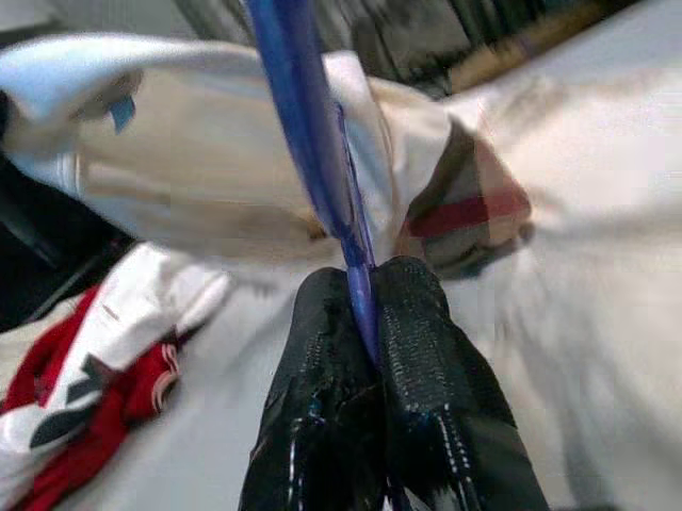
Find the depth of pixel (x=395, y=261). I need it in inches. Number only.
3.5
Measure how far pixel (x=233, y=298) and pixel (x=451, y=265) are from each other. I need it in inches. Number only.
11.3
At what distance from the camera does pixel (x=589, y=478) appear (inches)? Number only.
6.3
